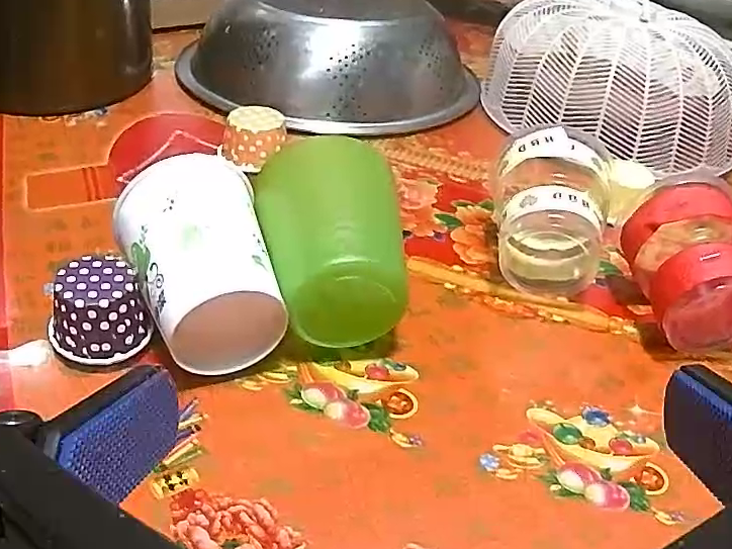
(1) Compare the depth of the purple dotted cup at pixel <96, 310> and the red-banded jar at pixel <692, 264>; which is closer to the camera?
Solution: The purple dotted cup
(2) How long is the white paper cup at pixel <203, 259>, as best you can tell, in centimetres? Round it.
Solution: 10 cm
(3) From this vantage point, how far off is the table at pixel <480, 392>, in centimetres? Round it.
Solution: 33 cm
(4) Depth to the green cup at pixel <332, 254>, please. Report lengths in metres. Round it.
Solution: 0.31 m
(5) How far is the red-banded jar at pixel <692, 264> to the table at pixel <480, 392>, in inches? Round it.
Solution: 5 in
